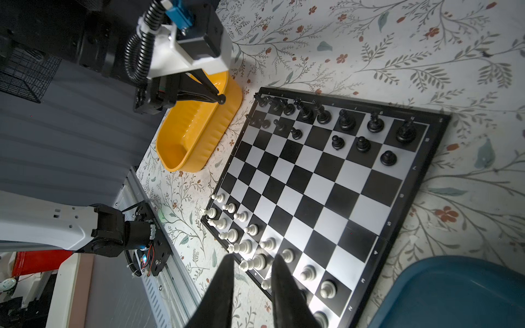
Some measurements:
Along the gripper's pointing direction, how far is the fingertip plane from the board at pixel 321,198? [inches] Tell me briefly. 5.4 inches.
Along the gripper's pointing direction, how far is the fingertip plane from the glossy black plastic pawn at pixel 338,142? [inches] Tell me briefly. 6.4 inches.
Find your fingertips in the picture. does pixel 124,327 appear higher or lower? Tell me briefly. Pixel 124,327 is lower in the picture.
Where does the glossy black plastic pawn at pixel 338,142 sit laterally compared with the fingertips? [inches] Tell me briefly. From here, 4.5 inches to the right.
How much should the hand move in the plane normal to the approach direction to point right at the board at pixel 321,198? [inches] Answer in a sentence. It's 3.7 inches to the right and 2.7 inches down in the gripper's frame.
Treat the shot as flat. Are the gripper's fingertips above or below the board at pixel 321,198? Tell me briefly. In the shot, the gripper's fingertips are below the board at pixel 321,198.
